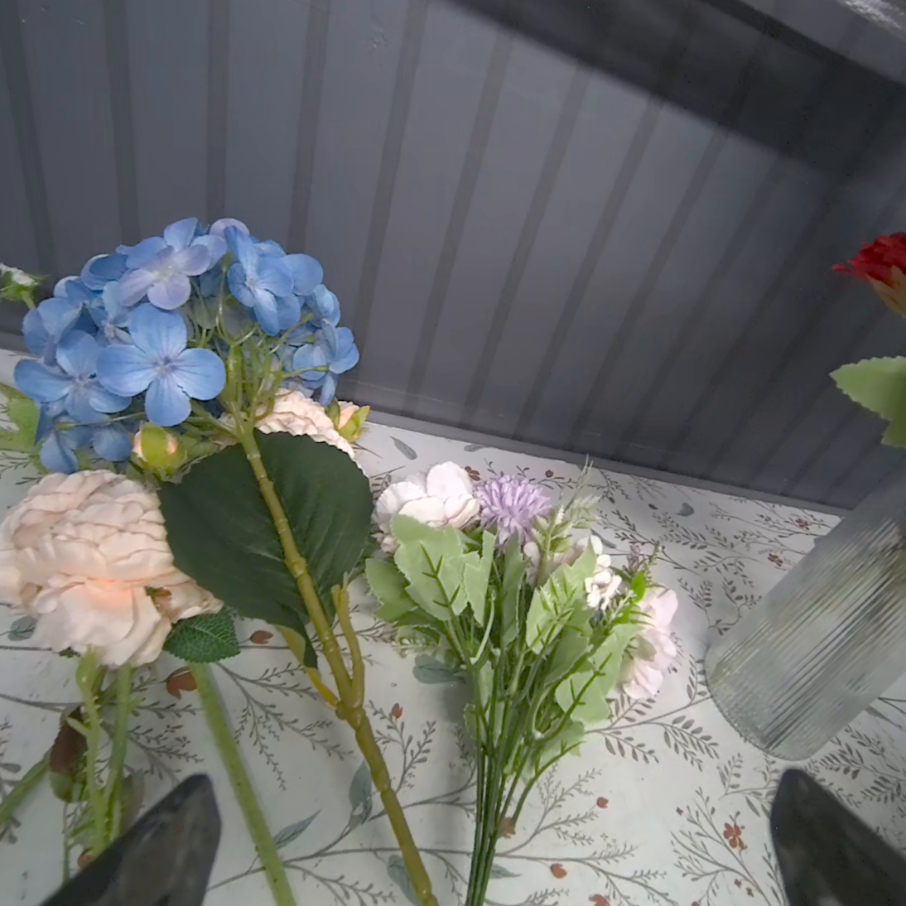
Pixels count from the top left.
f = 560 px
**Question:** Please, the length of the peach peony at (x=79, y=561)?
**Answer:** Roughly 9.4 cm

**Question:** What depth does the camera see the bouquet at (x=493, y=575) at?
**Answer:** Roughly 30.1 cm

